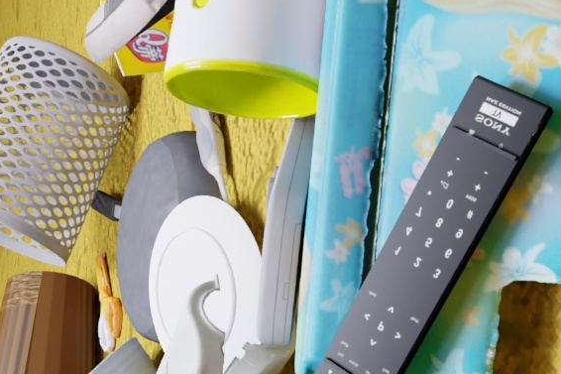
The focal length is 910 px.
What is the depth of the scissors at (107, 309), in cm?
97.0
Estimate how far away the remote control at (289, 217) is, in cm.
45.7
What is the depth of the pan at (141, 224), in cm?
82.6
